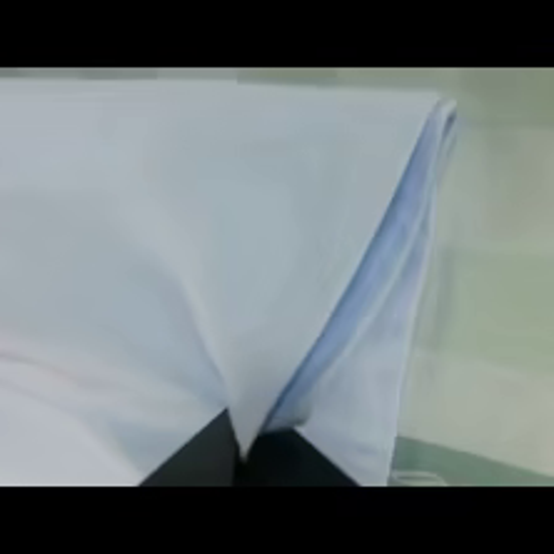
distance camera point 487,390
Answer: About 216 mm
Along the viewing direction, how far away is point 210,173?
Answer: About 241 mm
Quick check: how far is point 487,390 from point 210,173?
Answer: About 139 mm
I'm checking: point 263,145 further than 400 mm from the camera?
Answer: No
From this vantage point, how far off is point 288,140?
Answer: About 225 mm
